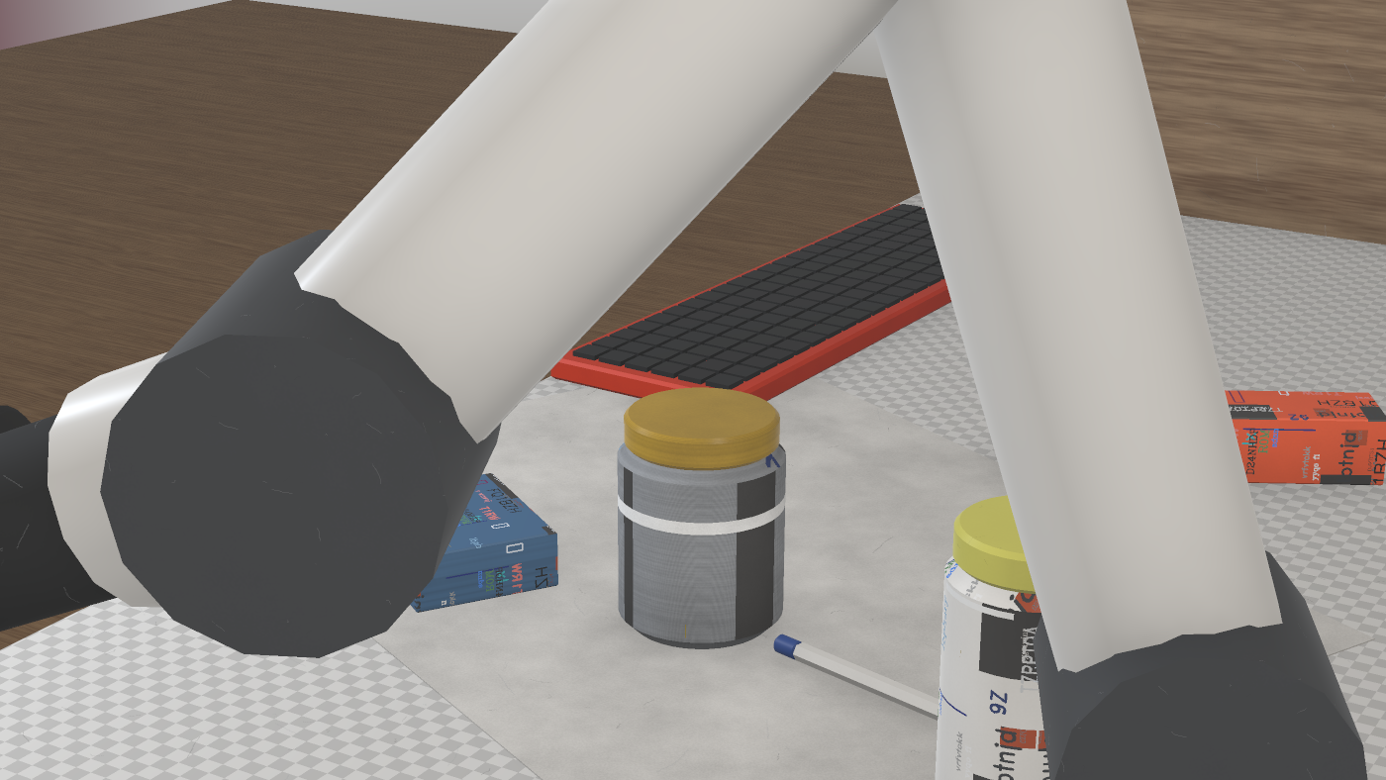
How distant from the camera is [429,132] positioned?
629 mm

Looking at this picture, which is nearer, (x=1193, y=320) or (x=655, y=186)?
(x=655, y=186)

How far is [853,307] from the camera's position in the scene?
1434 millimetres

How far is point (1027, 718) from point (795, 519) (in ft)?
1.174

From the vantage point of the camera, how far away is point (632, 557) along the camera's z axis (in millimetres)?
1005

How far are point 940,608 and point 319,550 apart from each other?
1.649ft

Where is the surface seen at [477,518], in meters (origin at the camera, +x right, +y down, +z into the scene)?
(-0.103, 0.061, 1.078)

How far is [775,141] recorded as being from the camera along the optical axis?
17.789ft

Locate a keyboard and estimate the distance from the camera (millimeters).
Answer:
(777,316), 1415 millimeters

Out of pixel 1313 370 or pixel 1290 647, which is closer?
pixel 1290 647

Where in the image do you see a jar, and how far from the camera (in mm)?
(701, 518), 982 mm

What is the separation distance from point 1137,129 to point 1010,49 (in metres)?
0.047

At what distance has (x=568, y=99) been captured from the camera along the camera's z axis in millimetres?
603

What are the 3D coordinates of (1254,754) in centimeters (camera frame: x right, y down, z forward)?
(16.6, 10.8, 66.5)

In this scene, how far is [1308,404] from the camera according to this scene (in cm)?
120.8

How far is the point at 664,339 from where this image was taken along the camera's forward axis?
54.00 inches

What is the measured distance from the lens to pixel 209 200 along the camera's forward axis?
15.994 ft

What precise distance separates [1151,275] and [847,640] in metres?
0.407

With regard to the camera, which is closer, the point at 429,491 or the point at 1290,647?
the point at 429,491
